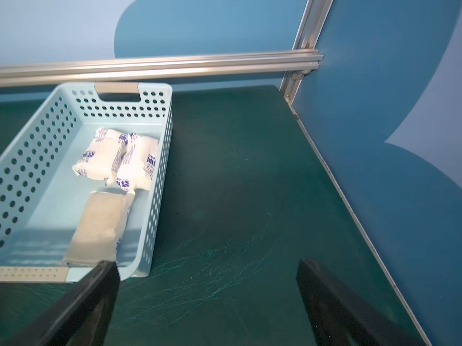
If the plain beige pouch at (x=101, y=227) slid a bit rightward in the camera's view, would the room between it and the gripper become larger or smaller?
Answer: Smaller
To slide the plain beige pouch at (x=101, y=227) toward the centre of the photo, which side of it should I push, right or left?
Answer: Left
